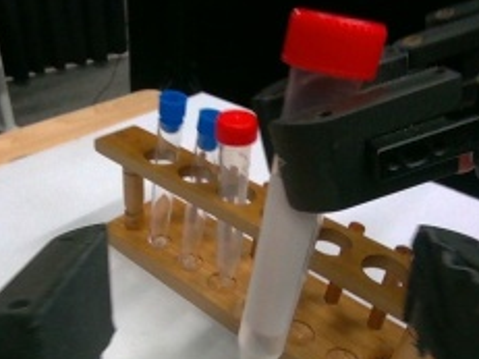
When adding a border on one side to centre the wooden rack at (353, 355), which side is left without a border, left or right?
A. right
B. left
B
If the red cap at (334, 44) were pushed to the left in the image, would it end up nearer the photo's centre?
A. yes
B. no
A
